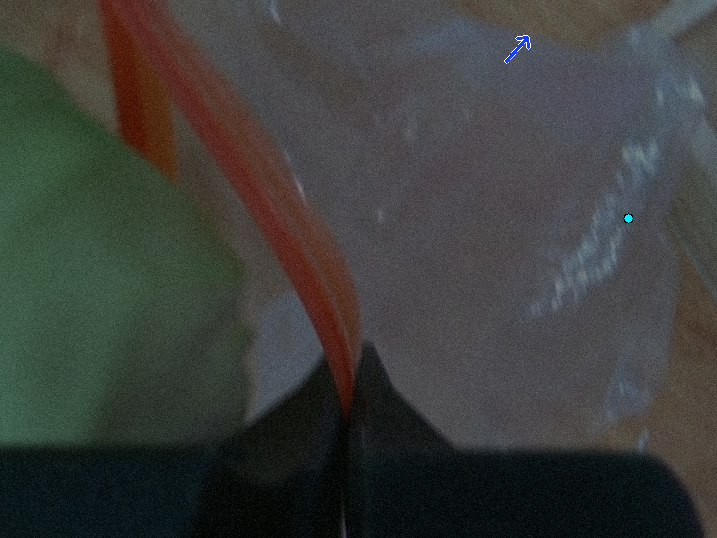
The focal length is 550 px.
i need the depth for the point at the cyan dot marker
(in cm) 28.7
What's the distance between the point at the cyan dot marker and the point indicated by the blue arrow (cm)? 11.9
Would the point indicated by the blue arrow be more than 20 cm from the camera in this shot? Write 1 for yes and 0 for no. 1
